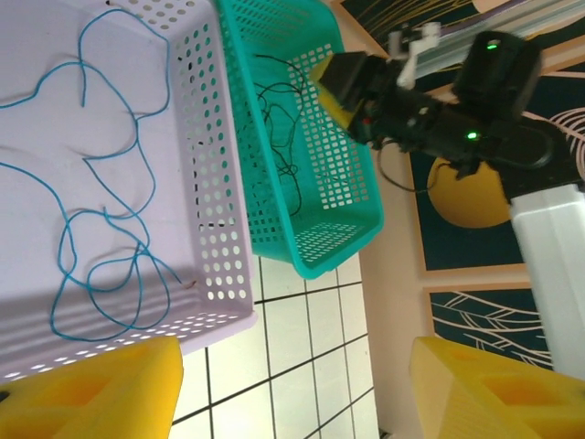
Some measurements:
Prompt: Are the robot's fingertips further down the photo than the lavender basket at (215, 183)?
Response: yes

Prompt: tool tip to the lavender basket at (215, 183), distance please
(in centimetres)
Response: 30.3

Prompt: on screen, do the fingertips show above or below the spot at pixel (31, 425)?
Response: above

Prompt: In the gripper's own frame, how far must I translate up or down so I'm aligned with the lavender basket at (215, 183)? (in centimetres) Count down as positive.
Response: 5.9

